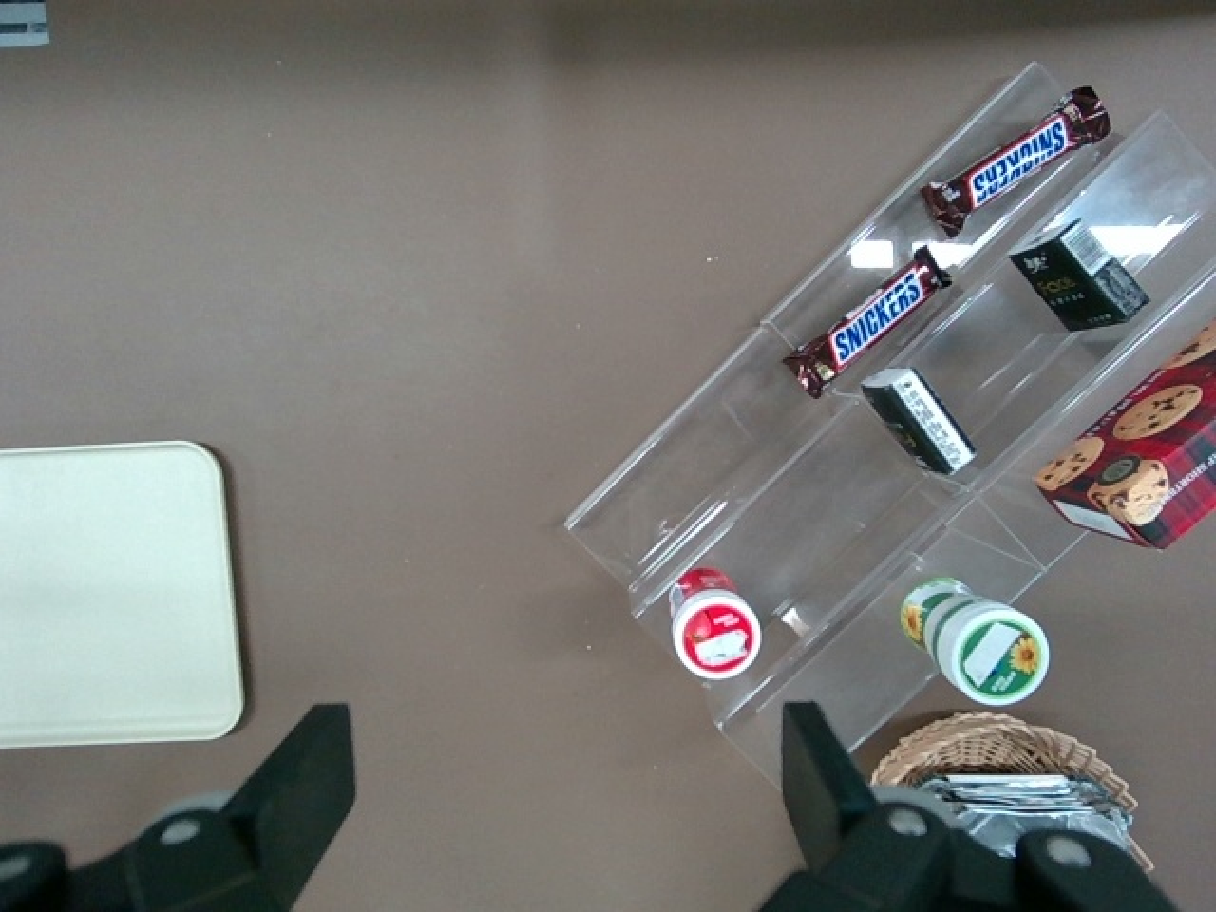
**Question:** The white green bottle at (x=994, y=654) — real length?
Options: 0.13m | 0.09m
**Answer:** 0.09m

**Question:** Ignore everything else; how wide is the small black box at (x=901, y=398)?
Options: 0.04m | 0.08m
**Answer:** 0.04m

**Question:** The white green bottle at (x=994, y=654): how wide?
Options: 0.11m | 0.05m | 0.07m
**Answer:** 0.05m

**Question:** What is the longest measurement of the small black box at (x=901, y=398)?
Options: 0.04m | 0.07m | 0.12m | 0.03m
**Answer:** 0.07m

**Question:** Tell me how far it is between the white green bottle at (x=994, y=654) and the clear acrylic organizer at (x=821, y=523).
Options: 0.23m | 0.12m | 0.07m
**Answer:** 0.23m

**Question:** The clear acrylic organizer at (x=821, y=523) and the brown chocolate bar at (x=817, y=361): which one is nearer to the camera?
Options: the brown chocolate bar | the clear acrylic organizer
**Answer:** the brown chocolate bar

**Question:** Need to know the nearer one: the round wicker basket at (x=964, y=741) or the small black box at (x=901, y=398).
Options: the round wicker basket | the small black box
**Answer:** the small black box

